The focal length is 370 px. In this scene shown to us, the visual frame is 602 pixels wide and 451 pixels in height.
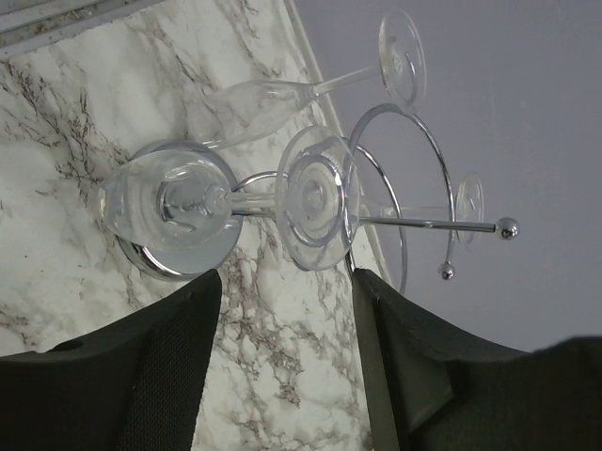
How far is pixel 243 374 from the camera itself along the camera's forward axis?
1.541ft

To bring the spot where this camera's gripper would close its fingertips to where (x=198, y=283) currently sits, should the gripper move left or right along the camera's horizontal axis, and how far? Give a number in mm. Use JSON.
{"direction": "left", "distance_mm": 29}

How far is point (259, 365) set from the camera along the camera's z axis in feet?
1.619

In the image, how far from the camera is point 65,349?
7.2 cm

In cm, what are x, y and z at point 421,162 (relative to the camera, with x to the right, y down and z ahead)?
(19.5, -11.4, 61.2)

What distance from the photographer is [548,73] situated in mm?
445

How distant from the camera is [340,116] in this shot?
0.628m

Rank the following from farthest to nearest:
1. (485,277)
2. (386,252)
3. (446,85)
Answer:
(386,252)
(485,277)
(446,85)

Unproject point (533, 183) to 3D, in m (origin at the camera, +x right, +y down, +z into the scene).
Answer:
(0.339, -0.069, 0.540)

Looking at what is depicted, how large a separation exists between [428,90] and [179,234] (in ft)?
1.449

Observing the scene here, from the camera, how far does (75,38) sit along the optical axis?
301mm

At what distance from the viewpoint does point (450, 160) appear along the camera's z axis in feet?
1.916

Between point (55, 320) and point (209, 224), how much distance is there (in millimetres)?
175

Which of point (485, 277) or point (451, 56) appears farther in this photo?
point (485, 277)

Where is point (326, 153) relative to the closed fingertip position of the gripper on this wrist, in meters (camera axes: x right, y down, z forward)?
(0.018, -0.057, 0.034)

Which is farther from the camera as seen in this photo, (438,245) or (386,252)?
(386,252)

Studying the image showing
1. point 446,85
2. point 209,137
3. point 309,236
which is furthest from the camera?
point 446,85

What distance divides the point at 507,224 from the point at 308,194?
125 mm

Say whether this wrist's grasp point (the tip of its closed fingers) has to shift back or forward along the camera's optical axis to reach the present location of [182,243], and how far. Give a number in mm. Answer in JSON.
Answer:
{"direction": "forward", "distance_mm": 93}

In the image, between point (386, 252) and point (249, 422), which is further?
point (386, 252)

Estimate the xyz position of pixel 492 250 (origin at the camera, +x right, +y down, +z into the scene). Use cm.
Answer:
(33.6, 3.6, 65.6)

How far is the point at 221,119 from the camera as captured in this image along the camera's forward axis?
0.423 metres

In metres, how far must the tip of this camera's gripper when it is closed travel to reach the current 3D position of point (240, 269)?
0.320

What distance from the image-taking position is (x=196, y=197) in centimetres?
23.1

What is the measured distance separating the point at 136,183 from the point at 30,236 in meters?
0.124

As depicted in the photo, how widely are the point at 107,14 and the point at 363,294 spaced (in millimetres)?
355

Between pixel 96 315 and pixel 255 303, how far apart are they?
20.1 cm
